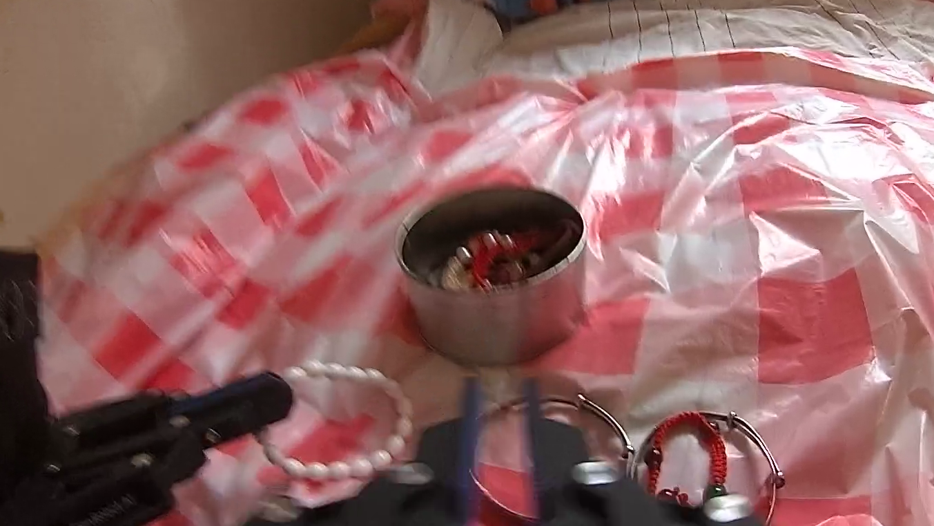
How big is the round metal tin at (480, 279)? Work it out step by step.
Actual span: about 8.6 cm
Edge pixels: (405, 293), (584, 260)
Apparent span = sqrt((584 - 405)^2 + (293 - 260)^2) = 182 px
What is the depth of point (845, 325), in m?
0.142
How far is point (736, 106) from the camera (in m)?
0.342
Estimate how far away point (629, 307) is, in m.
0.208
